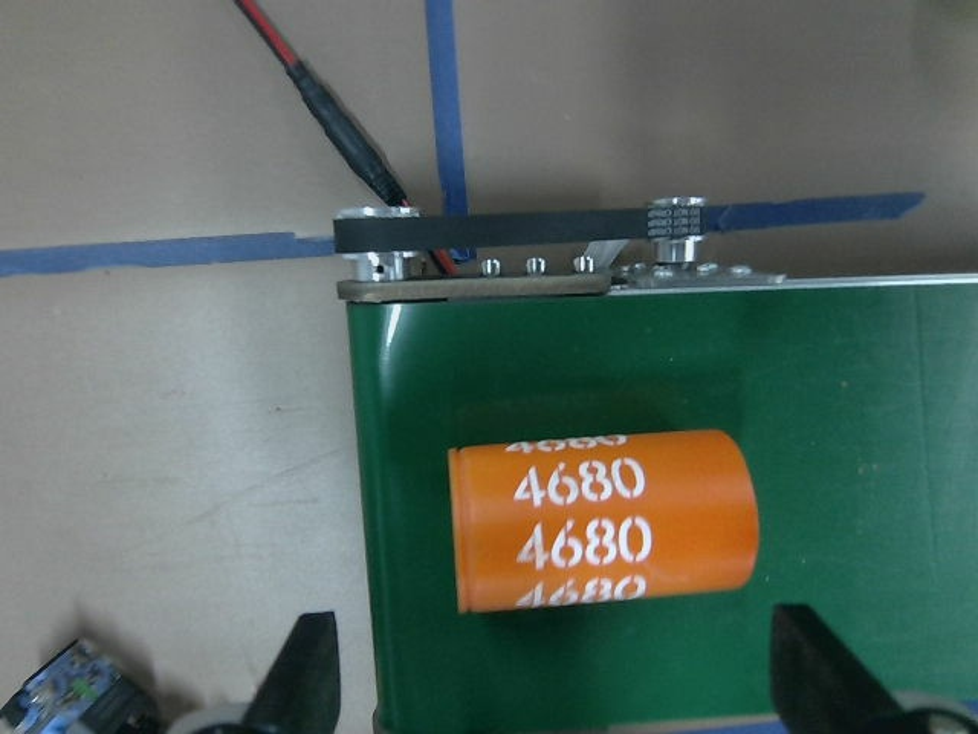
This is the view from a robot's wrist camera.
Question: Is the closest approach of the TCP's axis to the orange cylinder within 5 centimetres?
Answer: yes

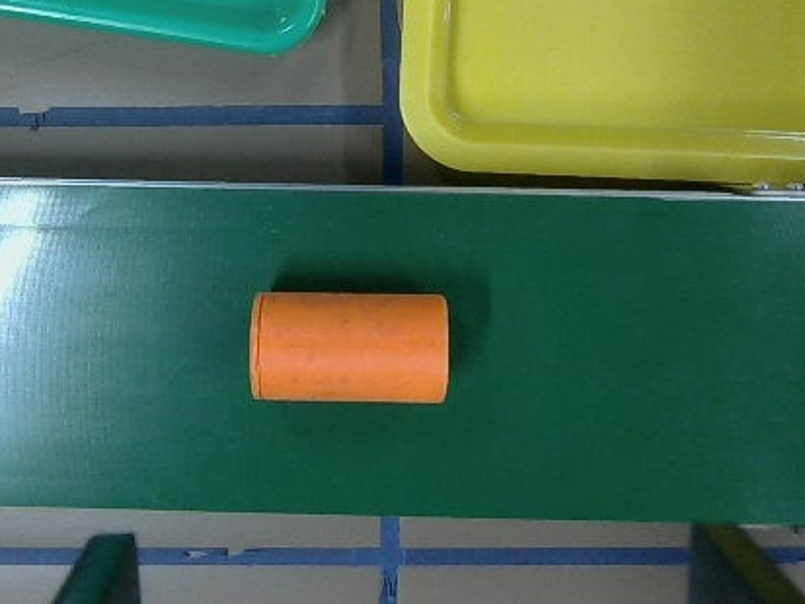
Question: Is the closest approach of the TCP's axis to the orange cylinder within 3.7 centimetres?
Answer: yes

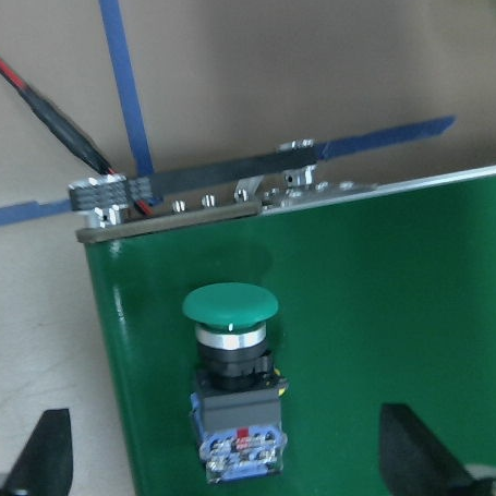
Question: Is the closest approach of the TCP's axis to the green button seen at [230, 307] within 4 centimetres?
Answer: yes

